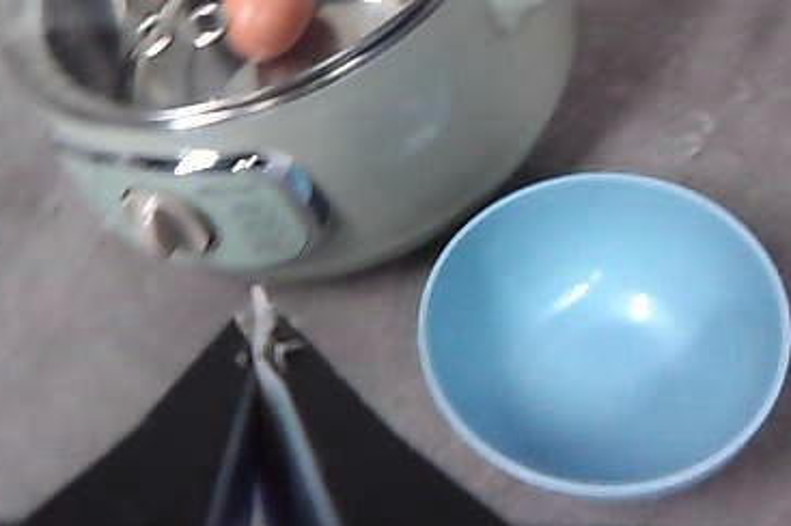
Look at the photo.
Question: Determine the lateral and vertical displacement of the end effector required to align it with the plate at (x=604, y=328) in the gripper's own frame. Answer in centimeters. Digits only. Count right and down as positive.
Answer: (13.3, 12.7)

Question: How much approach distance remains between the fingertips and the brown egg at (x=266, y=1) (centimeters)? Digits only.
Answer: 32.5

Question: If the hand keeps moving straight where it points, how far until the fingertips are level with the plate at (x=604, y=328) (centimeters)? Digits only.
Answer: 21.0

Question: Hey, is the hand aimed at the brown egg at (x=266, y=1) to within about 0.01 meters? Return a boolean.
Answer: False

